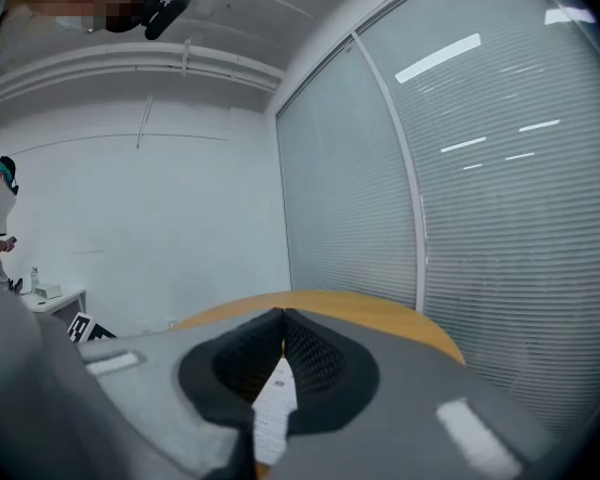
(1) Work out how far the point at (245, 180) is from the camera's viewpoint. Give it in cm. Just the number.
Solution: 157
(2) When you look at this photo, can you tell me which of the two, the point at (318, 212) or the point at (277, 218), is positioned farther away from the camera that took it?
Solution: point at (277, 218)
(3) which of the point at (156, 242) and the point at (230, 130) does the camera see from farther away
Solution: point at (230, 130)
